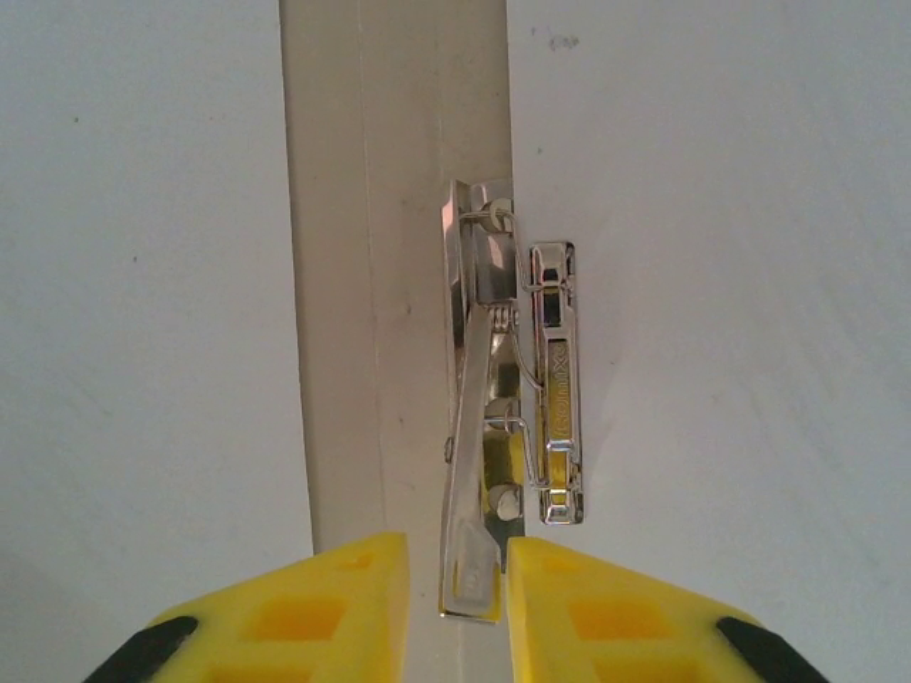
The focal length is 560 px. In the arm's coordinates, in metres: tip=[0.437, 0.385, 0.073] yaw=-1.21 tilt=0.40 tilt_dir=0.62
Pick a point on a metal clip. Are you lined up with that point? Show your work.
Metal clip: pixel (506, 372)
Spot straight below the gripper: (480, 482)
Offset right in the picture ≈ 0.007 m
Offset up in the picture ≈ 0.027 m
Picture right, in the arm's axes = (cos(yaw), sin(yaw)) = (cos(-1.21), sin(-1.21)) = (0.353, -0.936)
Picture up, in the arm's axes = (-sin(yaw), cos(yaw)) = (0.936, 0.353)
Move = offset right × picture right + offset up × picture up = 0.007 × (0.353, -0.936) + 0.027 × (0.936, 0.353) = (0.028, 0.003) m
New position = tip + move = (0.437, 0.385) + (0.028, 0.003) = (0.465, 0.388) m
Length of the move = √(0.028² + 0.003²) = 0.028 m
Lined up (within 0.02 m)? 0.028 ≥ 0.02, so no
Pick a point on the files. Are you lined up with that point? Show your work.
Files: pixel (144, 285)
Spot straight below the gripper: (480, 482)
Offset right in the picture ≈ -0.090 m
Offset up in the picture ≈ 0.050 m
Picture right, in the arm's axes = (cos(yaw), sin(yaw)) = (cos(-1.21), sin(-1.21)) = (0.353, -0.936)
Picture up, in the arm's axes = (-sin(yaw), cos(yaw)) = (0.936, 0.353)
Move = offset right × picture right + offset up × picture up = -0.090 × (0.353, -0.936) + 0.050 × (0.936, 0.353) = (0.015, 0.102) m
New position = tip + move = (0.437, 0.385) + (0.015, 0.102) = (0.452, 0.487) m
Length of the move = √(0.015² + 0.102²) = 0.103 m
Lined up (within 0.02 m)? 0.103 ≥ 0.02, so no
